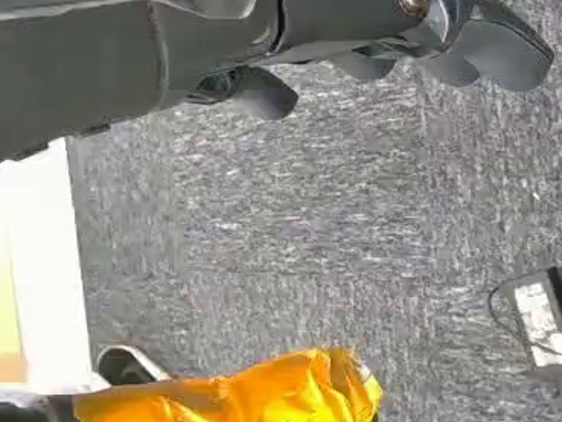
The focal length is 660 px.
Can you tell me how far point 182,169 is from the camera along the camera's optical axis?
112.3cm

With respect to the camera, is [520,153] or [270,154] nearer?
[520,153]

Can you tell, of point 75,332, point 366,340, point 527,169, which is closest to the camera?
point 527,169

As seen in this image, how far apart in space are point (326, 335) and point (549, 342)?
34.7 cm

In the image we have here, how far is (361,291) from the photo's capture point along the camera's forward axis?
0.864 metres

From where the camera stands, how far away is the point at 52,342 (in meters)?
1.386

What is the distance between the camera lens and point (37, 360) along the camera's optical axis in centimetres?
136.7

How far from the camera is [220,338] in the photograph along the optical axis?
1.097m

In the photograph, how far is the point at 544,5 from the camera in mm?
648

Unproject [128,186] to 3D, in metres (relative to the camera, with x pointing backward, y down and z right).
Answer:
(-1.245, -0.043, -0.270)

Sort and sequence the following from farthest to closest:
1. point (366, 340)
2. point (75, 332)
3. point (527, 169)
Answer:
point (75, 332) > point (366, 340) > point (527, 169)

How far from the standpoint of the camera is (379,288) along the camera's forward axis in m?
0.843

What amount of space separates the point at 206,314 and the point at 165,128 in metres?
0.321

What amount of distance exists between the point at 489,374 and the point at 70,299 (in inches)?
37.71

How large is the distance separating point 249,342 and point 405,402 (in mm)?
306

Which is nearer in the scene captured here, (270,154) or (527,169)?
(527,169)

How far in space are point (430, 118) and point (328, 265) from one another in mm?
259

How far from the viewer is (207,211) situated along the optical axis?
3.560 ft

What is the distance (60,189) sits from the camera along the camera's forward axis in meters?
1.417

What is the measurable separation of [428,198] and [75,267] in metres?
0.894

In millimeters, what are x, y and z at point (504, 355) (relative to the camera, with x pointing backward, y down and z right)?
(-715, 166, 257)

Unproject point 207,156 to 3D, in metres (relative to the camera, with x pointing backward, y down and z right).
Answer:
(-1.070, -0.086, -0.111)
